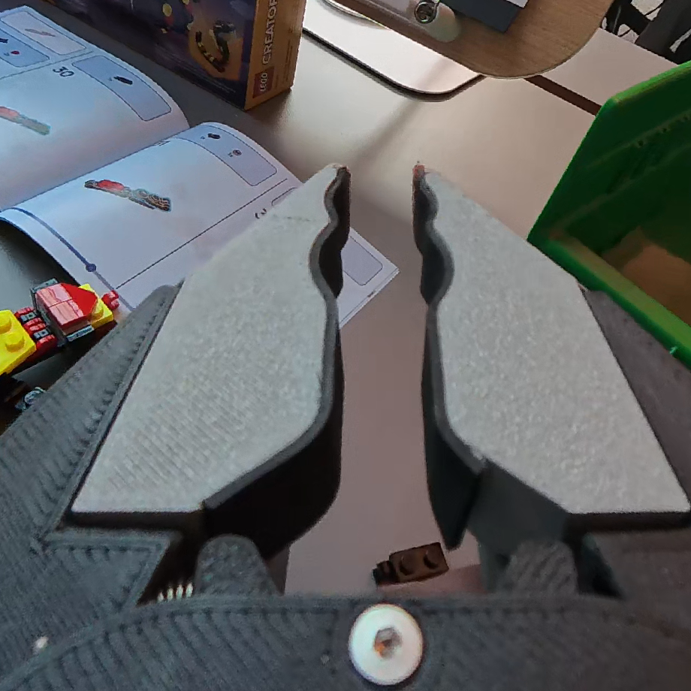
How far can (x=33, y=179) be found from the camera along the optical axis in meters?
0.245

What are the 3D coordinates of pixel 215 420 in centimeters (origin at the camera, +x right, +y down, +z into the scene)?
(-1.5, 0.8, 7.8)

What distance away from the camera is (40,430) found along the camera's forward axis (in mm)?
78

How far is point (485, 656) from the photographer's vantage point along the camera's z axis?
5.5cm

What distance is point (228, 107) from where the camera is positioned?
31.1 centimetres

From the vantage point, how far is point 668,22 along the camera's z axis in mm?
1716

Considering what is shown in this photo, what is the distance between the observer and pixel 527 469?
0.233 feet

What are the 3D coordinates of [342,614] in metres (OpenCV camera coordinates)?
(0.000, 0.022, 0.058)

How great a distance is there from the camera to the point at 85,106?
0.878 ft

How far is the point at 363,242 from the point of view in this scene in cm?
26.7

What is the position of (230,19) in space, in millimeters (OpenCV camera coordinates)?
(-57, -161, 273)

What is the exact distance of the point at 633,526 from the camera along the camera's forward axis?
2.62 inches
